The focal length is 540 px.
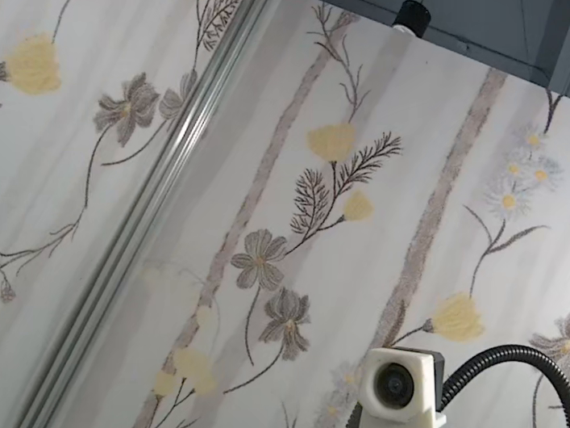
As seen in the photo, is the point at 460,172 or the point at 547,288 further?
the point at 460,172

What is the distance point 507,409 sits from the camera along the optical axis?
0.726 meters

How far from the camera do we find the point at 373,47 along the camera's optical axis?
0.960 m

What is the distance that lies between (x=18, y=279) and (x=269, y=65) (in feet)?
1.709

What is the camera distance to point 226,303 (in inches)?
35.15

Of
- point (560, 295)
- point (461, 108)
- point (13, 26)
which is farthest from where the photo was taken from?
point (461, 108)

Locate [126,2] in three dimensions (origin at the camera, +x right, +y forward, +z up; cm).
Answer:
(-21.3, 82.2, 26.5)

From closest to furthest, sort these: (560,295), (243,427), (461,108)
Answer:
(560,295) → (243,427) → (461,108)

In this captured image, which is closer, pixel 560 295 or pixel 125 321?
pixel 560 295

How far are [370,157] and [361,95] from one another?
10.6cm

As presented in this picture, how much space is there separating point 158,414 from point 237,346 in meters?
0.165

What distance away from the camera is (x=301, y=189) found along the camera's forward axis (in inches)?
36.09

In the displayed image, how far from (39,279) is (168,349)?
8.47 inches

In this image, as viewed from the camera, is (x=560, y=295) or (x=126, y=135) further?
(x=126, y=135)

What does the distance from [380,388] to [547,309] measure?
1.980ft

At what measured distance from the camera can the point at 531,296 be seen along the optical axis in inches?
30.21

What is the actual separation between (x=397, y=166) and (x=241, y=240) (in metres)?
0.282

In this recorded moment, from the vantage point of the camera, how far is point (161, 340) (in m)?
0.904

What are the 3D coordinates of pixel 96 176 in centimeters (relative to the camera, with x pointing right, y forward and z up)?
(-28.2, 87.8, 4.7)

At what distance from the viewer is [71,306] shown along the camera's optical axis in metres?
0.925

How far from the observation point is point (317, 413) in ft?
2.624

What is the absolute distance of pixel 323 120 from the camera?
94.4cm

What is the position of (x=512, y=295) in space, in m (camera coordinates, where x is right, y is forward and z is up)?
(0.345, 0.776, -0.115)
